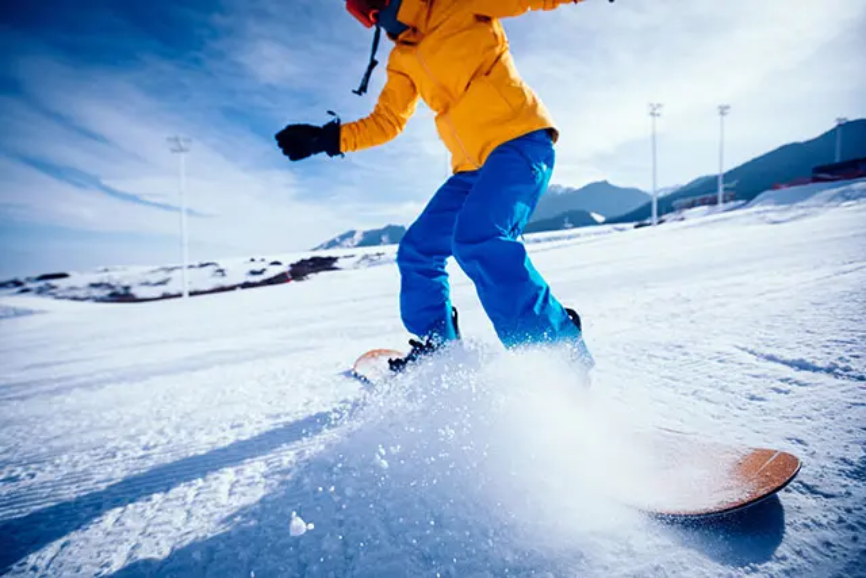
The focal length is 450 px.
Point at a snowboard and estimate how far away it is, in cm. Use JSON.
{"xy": [663, 463], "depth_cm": 148.2}
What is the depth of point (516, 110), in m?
2.072
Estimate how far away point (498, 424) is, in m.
1.654
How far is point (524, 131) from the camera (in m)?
2.069
